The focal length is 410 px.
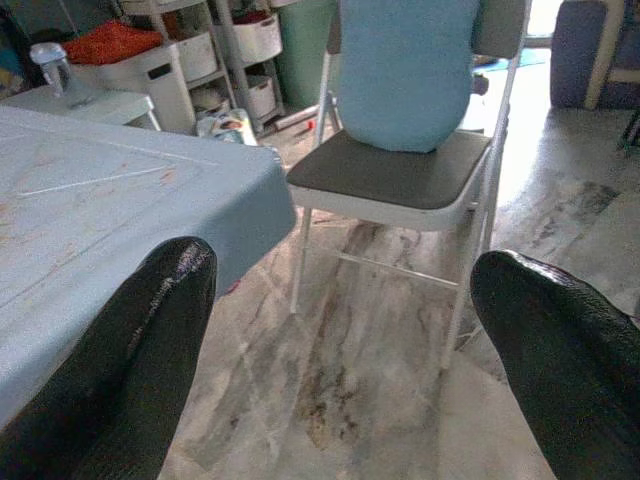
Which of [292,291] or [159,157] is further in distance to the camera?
[292,291]

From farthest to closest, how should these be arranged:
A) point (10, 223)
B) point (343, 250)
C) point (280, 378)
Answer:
point (343, 250) > point (280, 378) > point (10, 223)

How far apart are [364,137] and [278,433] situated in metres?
0.649

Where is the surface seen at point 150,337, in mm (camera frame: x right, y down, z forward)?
(-28, 16, 66)

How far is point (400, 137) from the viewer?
2.749ft

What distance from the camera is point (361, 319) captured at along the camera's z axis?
3.361 feet

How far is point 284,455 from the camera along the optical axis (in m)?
0.800

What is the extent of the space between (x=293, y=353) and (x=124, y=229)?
2.742 ft

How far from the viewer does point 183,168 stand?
227 millimetres

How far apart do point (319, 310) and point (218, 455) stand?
16.04 inches

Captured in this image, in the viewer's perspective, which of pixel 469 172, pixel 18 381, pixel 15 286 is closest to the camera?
pixel 18 381

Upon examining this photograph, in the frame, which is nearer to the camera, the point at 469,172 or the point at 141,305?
the point at 141,305

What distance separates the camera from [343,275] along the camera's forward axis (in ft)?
3.781

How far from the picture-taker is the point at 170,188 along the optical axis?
0.698 ft

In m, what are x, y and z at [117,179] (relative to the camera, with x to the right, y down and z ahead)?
(-0.118, -0.034, 0.232)

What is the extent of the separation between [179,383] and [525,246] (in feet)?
4.010

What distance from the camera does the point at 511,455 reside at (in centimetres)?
74.6

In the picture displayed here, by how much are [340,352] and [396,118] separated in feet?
1.778

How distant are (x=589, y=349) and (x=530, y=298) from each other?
1.6cm

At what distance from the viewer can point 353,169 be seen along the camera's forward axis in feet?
2.686

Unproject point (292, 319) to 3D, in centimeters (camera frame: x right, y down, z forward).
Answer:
(-8.0, 20.8, 105.6)

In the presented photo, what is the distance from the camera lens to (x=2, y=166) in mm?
283

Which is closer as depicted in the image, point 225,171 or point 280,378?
point 225,171
